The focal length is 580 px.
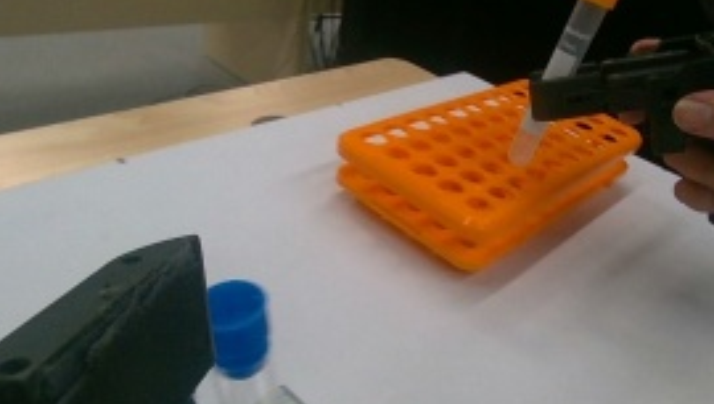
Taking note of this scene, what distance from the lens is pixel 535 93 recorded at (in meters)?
0.321

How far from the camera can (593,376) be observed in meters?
0.292

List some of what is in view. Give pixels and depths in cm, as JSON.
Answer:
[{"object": "tube", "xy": [559, 64], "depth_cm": 32.0}]

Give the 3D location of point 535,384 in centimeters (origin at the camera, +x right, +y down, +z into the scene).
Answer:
(9.3, 9.5, 28.4)

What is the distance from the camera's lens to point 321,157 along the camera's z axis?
1.485 ft

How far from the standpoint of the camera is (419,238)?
0.354 metres

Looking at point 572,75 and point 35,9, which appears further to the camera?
point 35,9

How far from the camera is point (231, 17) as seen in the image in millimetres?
1768

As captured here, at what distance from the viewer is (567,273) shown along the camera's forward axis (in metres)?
0.368

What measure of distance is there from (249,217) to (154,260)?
29.8 cm

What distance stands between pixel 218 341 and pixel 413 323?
199 millimetres

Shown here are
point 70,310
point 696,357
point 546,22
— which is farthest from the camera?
point 546,22

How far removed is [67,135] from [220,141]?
11.5 cm

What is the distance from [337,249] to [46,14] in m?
1.385

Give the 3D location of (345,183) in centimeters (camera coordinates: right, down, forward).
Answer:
(-0.7, -1.2, 39.0)

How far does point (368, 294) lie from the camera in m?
0.329

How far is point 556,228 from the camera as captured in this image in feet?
1.352

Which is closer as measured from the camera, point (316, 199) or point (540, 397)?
point (540, 397)
